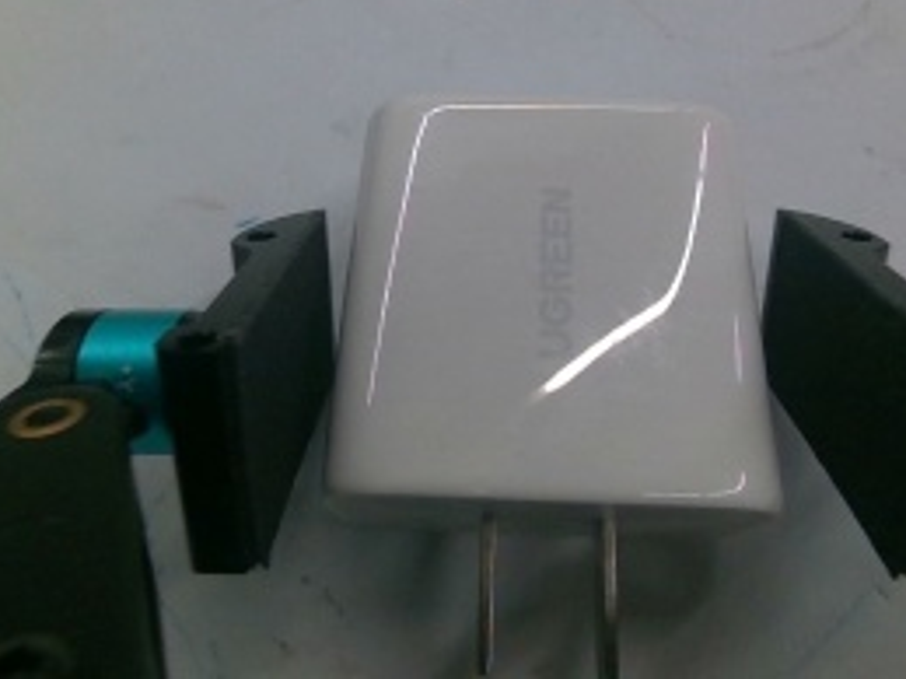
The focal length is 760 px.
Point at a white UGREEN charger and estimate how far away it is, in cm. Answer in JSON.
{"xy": [550, 390], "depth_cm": 7.2}
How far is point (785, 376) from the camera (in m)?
0.090
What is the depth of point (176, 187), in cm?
12.0
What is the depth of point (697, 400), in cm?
7.1
